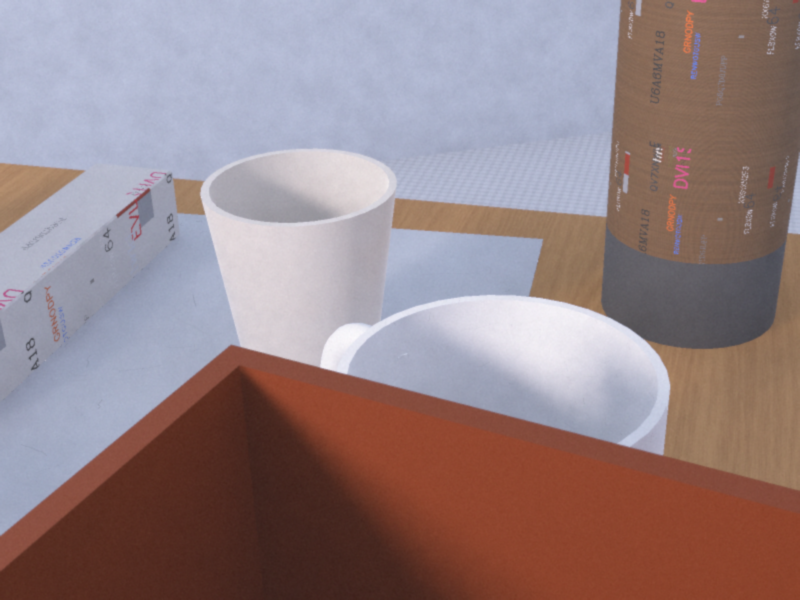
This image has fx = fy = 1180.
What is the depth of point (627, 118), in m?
0.471
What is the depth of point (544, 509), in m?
0.241
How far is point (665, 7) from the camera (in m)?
0.436
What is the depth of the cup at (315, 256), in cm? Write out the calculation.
Physical size ≈ 6.5 cm
Edge pixels: (214, 245), (386, 265)
Apparent size = sqrt((386 - 214)^2 + (265 - 245)^2) = 173 px
Depth = focal length * physical size / apparent size = 1180 * 6.5 / 173 = 44.3 cm
